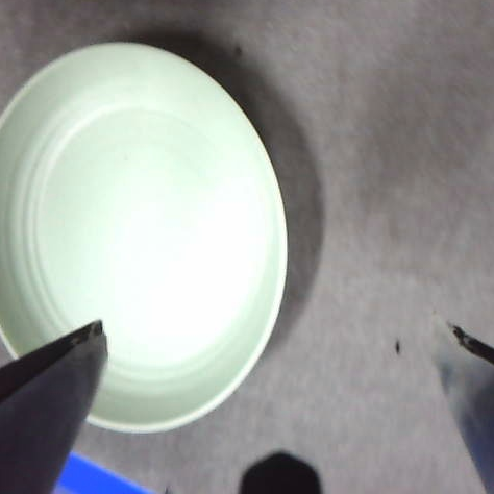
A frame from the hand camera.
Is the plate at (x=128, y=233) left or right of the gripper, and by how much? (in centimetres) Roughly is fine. 8 left
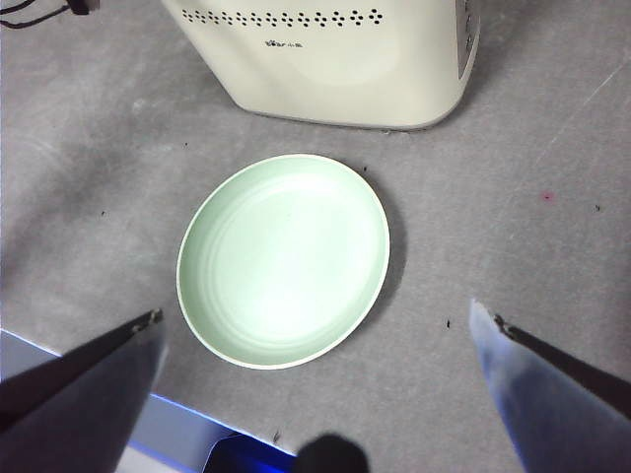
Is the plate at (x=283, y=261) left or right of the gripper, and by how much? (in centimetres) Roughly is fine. 4 left
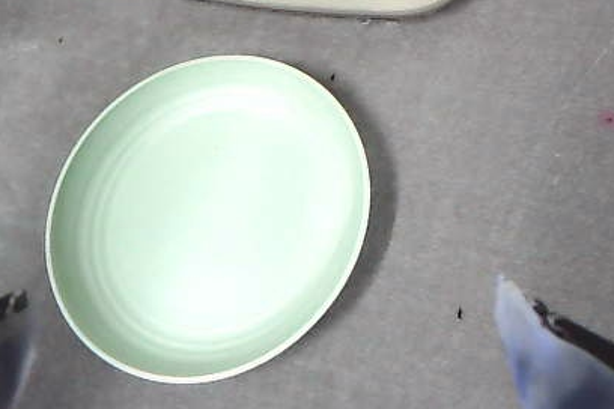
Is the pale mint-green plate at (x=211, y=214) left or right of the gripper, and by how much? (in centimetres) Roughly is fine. 4 left
